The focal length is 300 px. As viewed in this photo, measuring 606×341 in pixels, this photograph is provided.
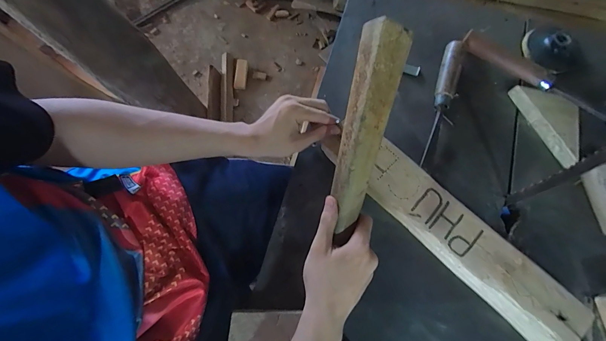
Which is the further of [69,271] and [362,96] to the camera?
[362,96]

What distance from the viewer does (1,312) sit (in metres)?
0.195

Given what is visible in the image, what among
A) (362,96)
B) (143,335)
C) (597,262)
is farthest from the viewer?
(597,262)

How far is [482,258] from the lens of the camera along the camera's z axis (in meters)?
0.384

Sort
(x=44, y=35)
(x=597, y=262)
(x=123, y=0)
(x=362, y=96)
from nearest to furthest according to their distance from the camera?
(x=362, y=96) < (x=597, y=262) < (x=44, y=35) < (x=123, y=0)

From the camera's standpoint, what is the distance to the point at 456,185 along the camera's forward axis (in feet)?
1.488

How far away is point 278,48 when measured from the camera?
1384 mm

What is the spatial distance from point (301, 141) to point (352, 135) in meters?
0.086

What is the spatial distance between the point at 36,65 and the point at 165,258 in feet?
2.003

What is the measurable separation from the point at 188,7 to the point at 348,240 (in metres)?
1.495

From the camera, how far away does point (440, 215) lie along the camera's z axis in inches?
15.86

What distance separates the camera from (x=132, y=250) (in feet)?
1.246

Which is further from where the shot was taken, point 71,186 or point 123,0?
point 123,0

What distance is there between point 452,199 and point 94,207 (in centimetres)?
46.8

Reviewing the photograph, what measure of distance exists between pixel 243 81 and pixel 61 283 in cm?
116.2

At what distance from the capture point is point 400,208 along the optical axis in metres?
0.409

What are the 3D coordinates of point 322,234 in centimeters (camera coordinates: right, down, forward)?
(2.3, 7.7, 35.4)

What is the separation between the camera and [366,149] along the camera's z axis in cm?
35.2

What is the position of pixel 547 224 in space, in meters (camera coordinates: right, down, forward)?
(0.357, 0.078, 0.432)

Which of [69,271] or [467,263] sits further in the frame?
[467,263]

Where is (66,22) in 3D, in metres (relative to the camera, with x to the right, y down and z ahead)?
(-0.561, -0.350, 0.701)

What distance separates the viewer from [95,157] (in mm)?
371

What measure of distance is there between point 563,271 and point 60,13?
108.8 centimetres
